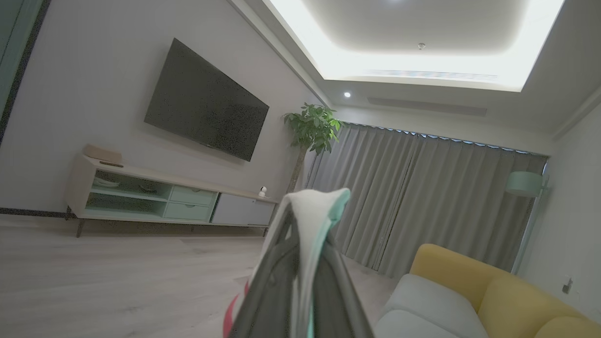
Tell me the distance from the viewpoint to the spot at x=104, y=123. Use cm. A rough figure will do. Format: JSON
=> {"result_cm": 176}
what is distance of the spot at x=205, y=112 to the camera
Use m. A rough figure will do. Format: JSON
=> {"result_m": 2.31}
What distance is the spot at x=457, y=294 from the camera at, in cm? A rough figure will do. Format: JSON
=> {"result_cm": 189}
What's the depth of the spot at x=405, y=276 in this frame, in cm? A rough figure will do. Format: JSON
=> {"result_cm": 207}
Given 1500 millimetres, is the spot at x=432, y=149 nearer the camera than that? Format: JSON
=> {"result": false}
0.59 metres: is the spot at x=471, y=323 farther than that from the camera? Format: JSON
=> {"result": true}
